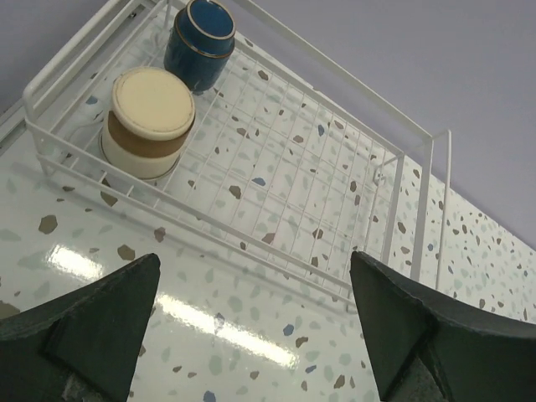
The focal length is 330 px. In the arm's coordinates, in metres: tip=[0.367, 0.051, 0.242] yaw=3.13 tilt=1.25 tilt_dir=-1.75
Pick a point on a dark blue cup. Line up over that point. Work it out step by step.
Dark blue cup: at (199, 49)
Going straight down, the gripper lands at: (164, 298)
Error right in the image ≈ -0.012 m (measured in the arm's xy plane; from this camera angle, the point appears right of the landing spot)
Error up in the image ≈ 0.228 m
Image right, in the arm's axes = (cos(yaw), sin(yaw)) = (cos(3.13), sin(3.13)) = (-1.000, 0.012)
Image up, in the arm's axes = (-sin(yaw), cos(yaw)) = (-0.012, -1.000)
Move = error right * image right + error up * image up = -0.012 * (-1.000, 0.012) + 0.228 * (-0.012, -1.000) = (0.009, -0.228) m
Goal = tip + move = (0.367, 0.051) + (0.009, -0.228) = (0.376, -0.177) m
Length of the move = sqrt(0.009^2 + (-0.228)^2) = 0.228 m
Lined up before moving (within 0.02 m)? 0.228 >= 0.02, so no
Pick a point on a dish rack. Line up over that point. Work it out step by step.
Dish rack: at (281, 179)
Going straight down, the gripper lands at: (164, 298)
Error right in the image ≈ 0.141 m
Error up in the image ≈ 0.165 m
Image right, in the arm's axes = (cos(yaw), sin(yaw)) = (cos(3.13), sin(3.13)) = (-1.000, 0.012)
Image up, in the arm's axes = (-sin(yaw), cos(yaw)) = (-0.012, -1.000)
Move = error right * image right + error up * image up = 0.141 * (-1.000, 0.012) + 0.165 * (-0.012, -1.000) = (-0.143, -0.163) m
Goal = tip + move = (0.367, 0.051) + (-0.143, -0.163) = (0.224, -0.112) m
Length of the move = sqrt((-0.143)^2 + (-0.163)^2) = 0.217 m
Lined up before moving (within 0.02 m)? 0.217 >= 0.02, so no
